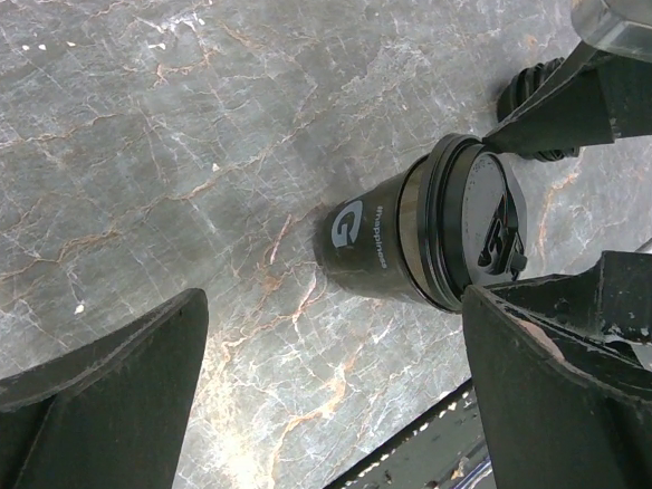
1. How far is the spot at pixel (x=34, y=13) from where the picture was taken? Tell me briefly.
The spot at pixel (x=34, y=13) lies at roughly 9.5 in from the camera.
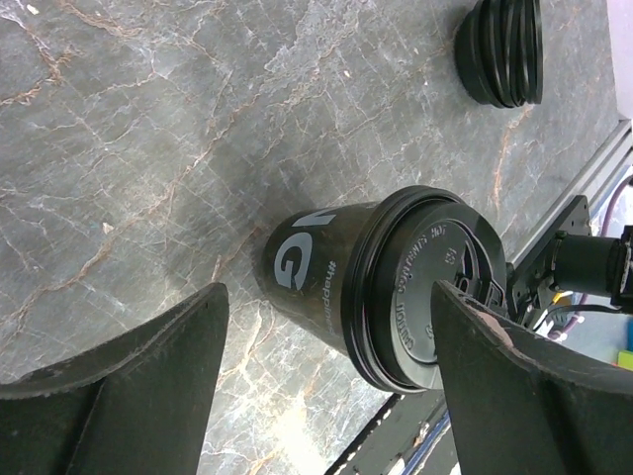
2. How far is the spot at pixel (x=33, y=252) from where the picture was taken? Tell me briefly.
The spot at pixel (x=33, y=252) lies at roughly 7.0 in from the camera.
